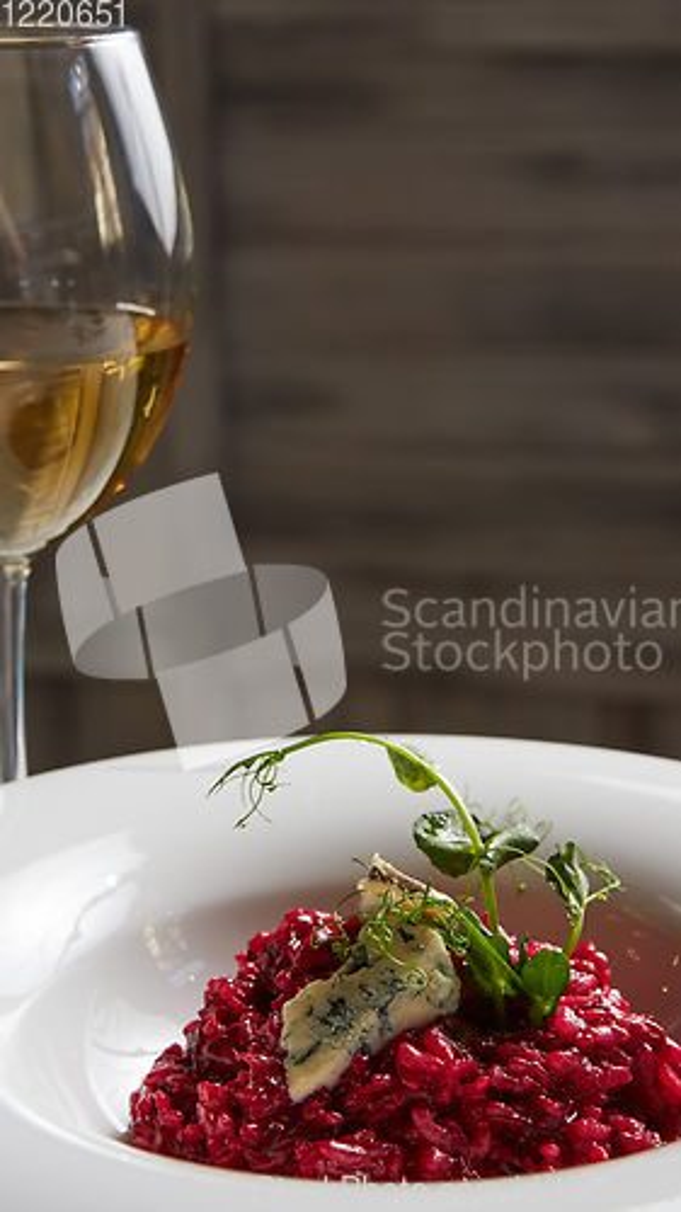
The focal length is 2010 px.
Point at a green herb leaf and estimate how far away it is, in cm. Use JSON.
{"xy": [546, 982], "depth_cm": 41.9}
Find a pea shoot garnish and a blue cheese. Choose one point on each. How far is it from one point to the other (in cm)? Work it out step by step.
Pea shoot garnish: pixel (459, 859), depth ≈ 43.0 cm
Blue cheese: pixel (367, 1007), depth ≈ 41.7 cm
Offset in the image plane ≈ 3.5 cm
Depth offset = 43.0 - 41.7 = 1.3 cm
Distance = sqrt(offset in the image plane^2 + depth offset^2) = sqrt(3.5^2 + 1.3^2) = 3.7 cm
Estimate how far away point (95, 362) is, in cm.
43.4
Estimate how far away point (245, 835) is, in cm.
52.9
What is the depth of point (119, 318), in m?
0.431
